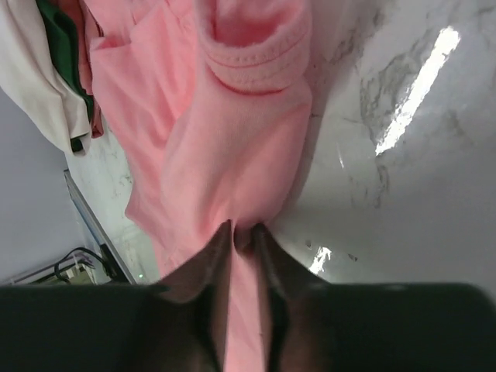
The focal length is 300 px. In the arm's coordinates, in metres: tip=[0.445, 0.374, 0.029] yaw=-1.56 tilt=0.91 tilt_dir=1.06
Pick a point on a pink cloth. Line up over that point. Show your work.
Pink cloth: pixel (202, 92)
Spot straight below the gripper: (242, 229)
Error right in the picture ≈ -0.009 m
Error up in the picture ≈ 0.065 m
Picture right, in the arm's axes = (cos(yaw), sin(yaw)) = (cos(-1.56), sin(-1.56)) = (0.011, -1.000)
Picture up, in the arm's axes = (-sin(yaw), cos(yaw)) = (1.000, 0.011)
Move = error right × picture right + error up × picture up = -0.009 × (0.011, -1.000) + 0.065 × (1.000, 0.011) = (0.065, 0.010) m
New position = tip + move = (0.445, 0.374) + (0.065, 0.010) = (0.510, 0.384) m
Length of the move = √(0.065² + 0.010²) = 0.066 m
Already lined up (within 0.02 m)? 0.066 ≥ 0.02, so no
